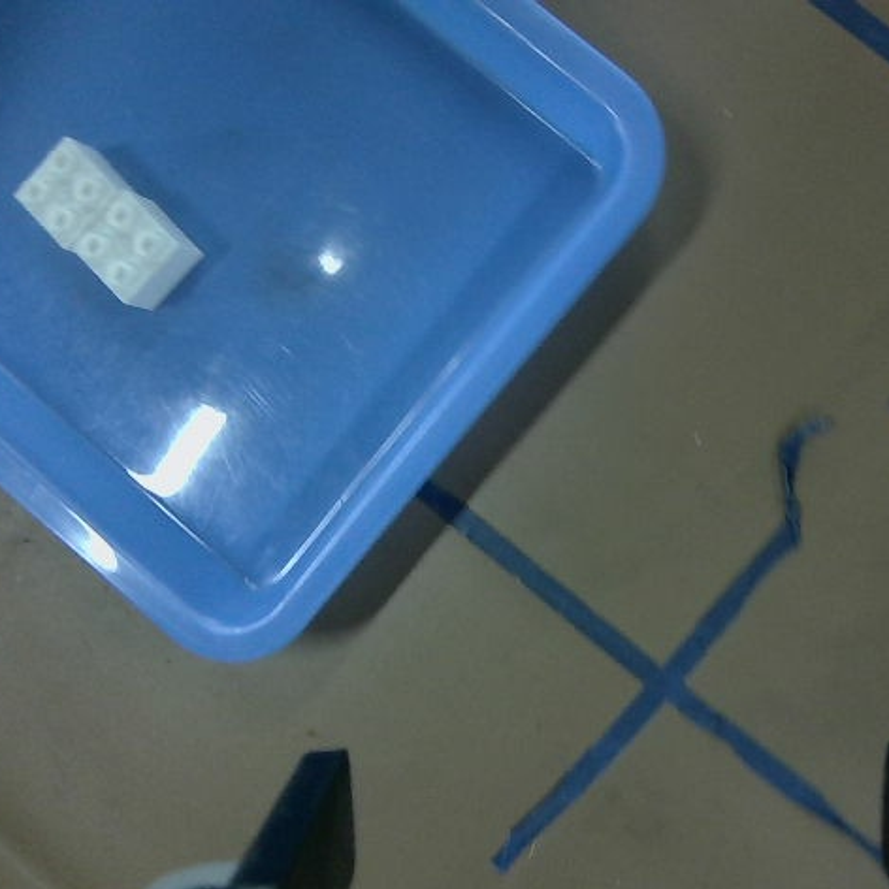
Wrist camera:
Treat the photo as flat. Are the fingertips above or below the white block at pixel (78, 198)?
below
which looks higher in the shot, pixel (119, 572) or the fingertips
pixel (119, 572)
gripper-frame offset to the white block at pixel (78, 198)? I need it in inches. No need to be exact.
left: 8, up: 5, forward: 8
